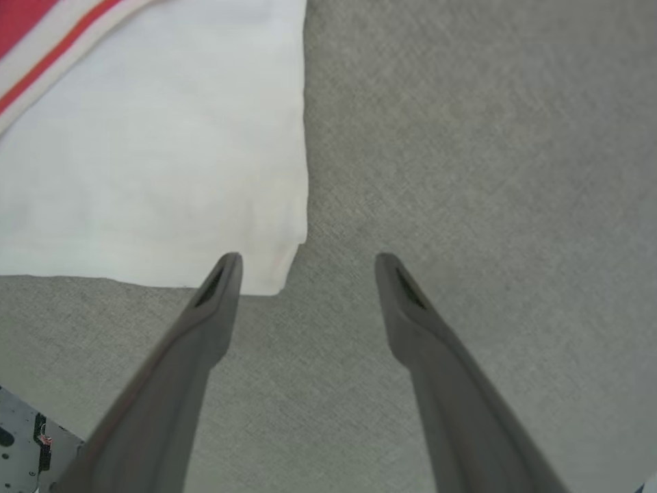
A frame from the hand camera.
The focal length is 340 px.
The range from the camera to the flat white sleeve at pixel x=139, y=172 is 127mm.
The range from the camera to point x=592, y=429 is 224mm.
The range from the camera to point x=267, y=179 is 136mm.
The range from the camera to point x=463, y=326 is 177mm.
